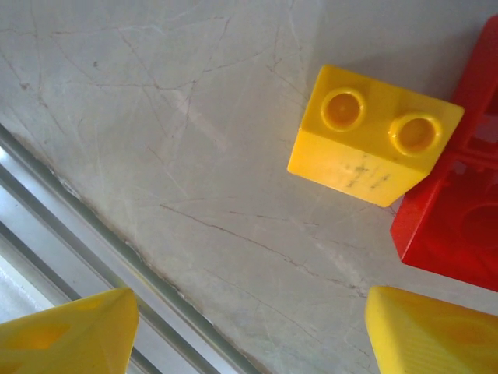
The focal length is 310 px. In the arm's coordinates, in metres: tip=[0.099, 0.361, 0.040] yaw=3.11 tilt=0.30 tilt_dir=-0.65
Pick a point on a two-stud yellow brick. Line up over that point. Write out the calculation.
Two-stud yellow brick: at (373, 134)
Spot straight below the gripper: (267, 257)
Error right in the image ≈ 0.029 m
Error up in the image ≈ 0.052 m
Image right, in the arm's axes = (cos(yaw), sin(yaw)) = (cos(3.11), sin(3.11)) = (-1.000, 0.032)
Image up, in the arm's axes = (-sin(yaw), cos(yaw)) = (-0.032, -1.000)
Move = error right × image right + error up × image up = 0.029 × (-1.000, 0.032) + 0.052 × (-0.032, -1.000) = (-0.031, -0.051) m
New position = tip + move = (0.099, 0.361) + (-0.031, -0.051) = (0.068, 0.310) m
Distance to move = √((-0.031)² + (-0.051)²) = 0.060 m
Lined up to begin with (within 0.02 m)? 0.060 ≥ 0.02, so no
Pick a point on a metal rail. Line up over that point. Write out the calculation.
Metal rail: at (78, 234)
Spot straight below the gripper: (267, 257)
Error right in the image ≈ -0.090 m
Error up in the image ≈ 0.001 m
Image right, in the arm's axes = (cos(yaw), sin(yaw)) = (cos(3.11), sin(3.11)) = (-1.000, 0.032)
Image up, in the arm's axes = (-sin(yaw), cos(yaw)) = (-0.032, -1.000)
Move = error right × image right + error up × image up = -0.090 × (-1.000, 0.032) + 0.001 × (-0.032, -1.000) = (0.090, -0.004) m
New position = tip + move = (0.099, 0.361) + (0.090, -0.004) = (0.189, 0.357) m
Distance to move = √(0.090² + (-0.004)²) = 0.090 m
Lined up to begin with (within 0.02 m)? 0.090 ≥ 0.02, so no
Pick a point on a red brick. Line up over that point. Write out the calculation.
Red brick: at (455, 202)
Spot straight below the gripper: (267, 257)
Error right in the image ≈ 0.051 m
Error up in the image ≈ 0.035 m
Image right, in the arm's axes = (cos(yaw), sin(yaw)) = (cos(3.11), sin(3.11)) = (-1.000, 0.032)
Image up, in the arm's axes = (-sin(yaw), cos(yaw)) = (-0.032, -1.000)
Move = error right × image right + error up × image up = 0.051 × (-1.000, 0.032) + 0.035 × (-0.032, -1.000) = (-0.052, -0.033) m
New position = tip + move = (0.099, 0.361) + (-0.052, -0.033) = (0.047, 0.328) m
Distance to move = √((-0.052)² + (-0.033)²) = 0.062 m
Lined up to begin with (within 0.02 m)? 0.062 ≥ 0.02, so no
